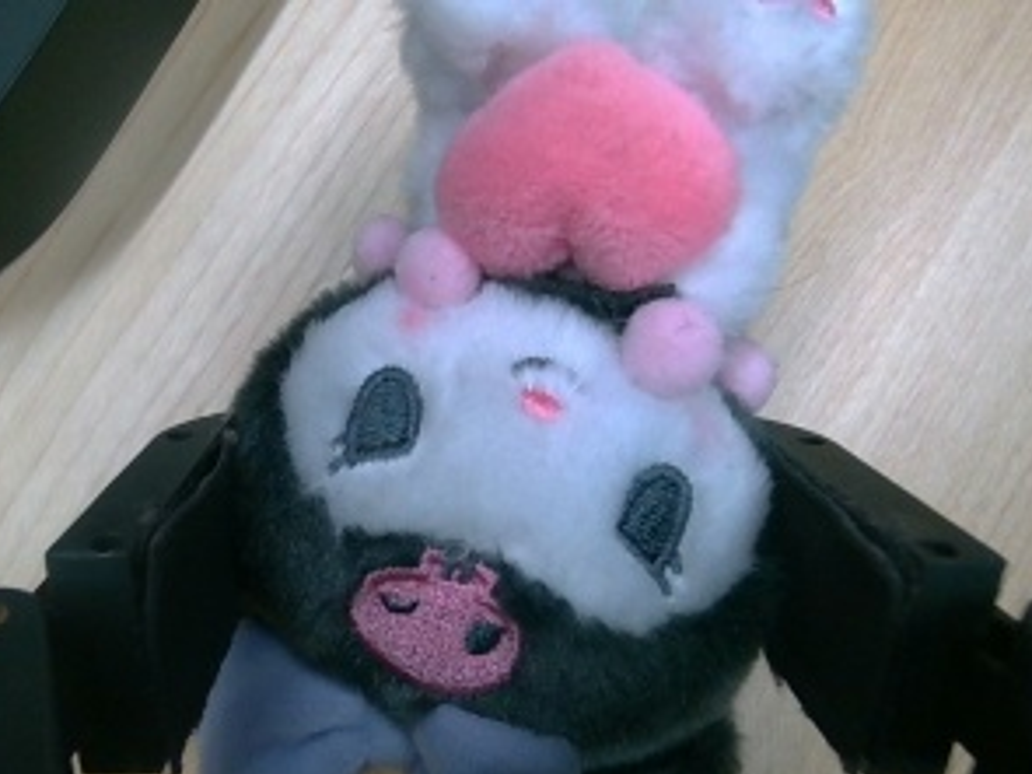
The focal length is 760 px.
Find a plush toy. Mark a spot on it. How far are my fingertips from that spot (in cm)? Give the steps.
Where the fingertips would meet: pixel (478, 471), depth ~ 11.4 cm
Plush toy: pixel (502, 478), depth ~ 6.8 cm
Ahead = object depth - fingertip depth = 6.8 - 11.4 = -4.6 cm
Right of the fingertips ~ -0.2 cm
Down from the fingertips ~ -0.2 cm
Straight-line distance = sqrt(ahead**2 + right**2 + down**2) = sqrt((-4.6)**2 + (-0.2)**2 + (-0.2)**2) = 4.6 cm
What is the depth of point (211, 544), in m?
0.080
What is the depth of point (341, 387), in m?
0.075
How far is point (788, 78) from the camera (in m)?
0.066
